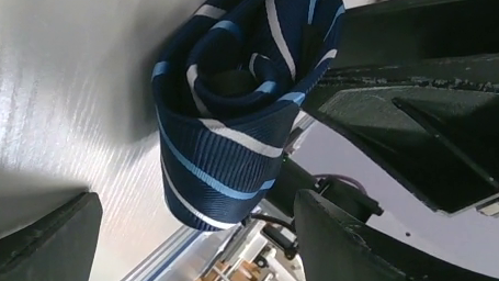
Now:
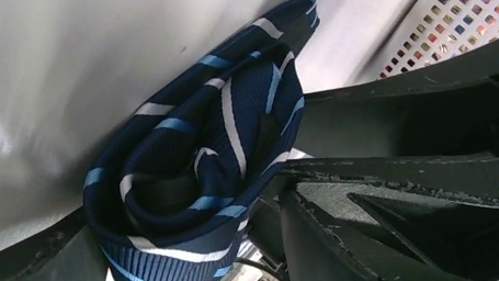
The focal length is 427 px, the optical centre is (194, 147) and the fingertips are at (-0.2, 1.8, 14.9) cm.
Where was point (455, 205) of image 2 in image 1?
out of view
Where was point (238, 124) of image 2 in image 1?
[284, 32]
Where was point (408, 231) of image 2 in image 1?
[450, 133]
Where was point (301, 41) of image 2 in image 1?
out of view
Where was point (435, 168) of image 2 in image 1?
[482, 65]
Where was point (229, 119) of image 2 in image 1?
[275, 27]
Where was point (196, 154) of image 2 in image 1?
[248, 57]
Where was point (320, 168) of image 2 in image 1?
[367, 73]
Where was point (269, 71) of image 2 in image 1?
out of view
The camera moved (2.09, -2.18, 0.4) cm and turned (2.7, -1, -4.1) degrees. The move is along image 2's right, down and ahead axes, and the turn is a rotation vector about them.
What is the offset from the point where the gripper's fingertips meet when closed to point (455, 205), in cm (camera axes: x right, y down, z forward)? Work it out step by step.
In image 1: out of view, so can't triangulate
Depth ≈ 13.9 cm
Right of the camera = (x - centre x) · depth / focal length = (455 - 194) · 13.9 / 427 = 8.5 cm
Down from the camera = (y - centre y) · depth / focal length = (205 - 147) · 13.9 / 427 = 1.9 cm
Offset = (right, down, depth) - fingertips = (8.5, 1.9, 13.9) - (-0.2, 1.8, 14.9) = (8.7, 0.1, -1.0) cm
Between the fingers? no
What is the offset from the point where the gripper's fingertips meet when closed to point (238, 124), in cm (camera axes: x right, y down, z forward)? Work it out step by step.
In image 1: (284, 32)
Lens distortion: small
Without the rotation = (284, 32) rotated by (-2.7, 1, 4.1) degrees = (298, 60)
Parallax in y = 60 - 124 = -64 px
Pixels from centre = 60 - 147 = -87 px
Depth = (focal length · move down - pixels from centre · move ahead) / parallax = (427 · (-2.18) - (-87) · 0.4) / (-64) = (-930.86 - (-34.8)) / (-64) = -896.06 / (-64) = 14.0 cm
Right of the camera = (x - centre x) · depth / focal length = (238 - 194) · 14.0 / 427 = 1.4 cm
Down from the camera = (y - centre y) · depth / focal length = (124 - 147) · 14.0 / 427 = -0.8 cm
Offset = (right, down, depth) - fingertips = (1.4, -0.8, 14.0) - (-0.2, 1.8, 14.9) = (1.6, -2.6, -0.9) cm
Between the fingers? no
